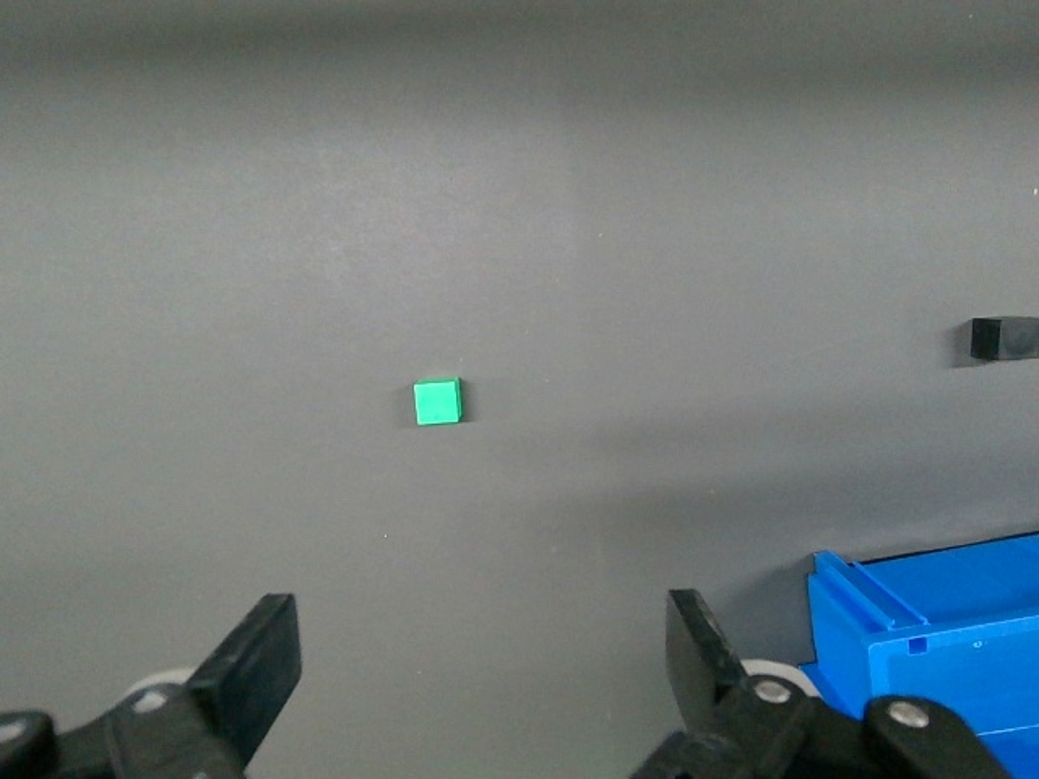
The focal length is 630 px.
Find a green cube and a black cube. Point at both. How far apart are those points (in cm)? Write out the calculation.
Green cube: at (437, 403), depth: about 54.1 cm
Black cube: at (1004, 338), depth: about 54.8 cm
Difference in the image plane: about 50.0 cm
Depth difference = 54.8 - 54.1 = 0.7 cm
Total distance = sqrt(difference in the image plane^2 + depth difference^2) = sqrt(50.0^2 + 0.7^2) = 50.0 cm
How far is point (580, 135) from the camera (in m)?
0.533
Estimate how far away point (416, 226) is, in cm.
54.7
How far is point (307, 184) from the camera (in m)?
0.541
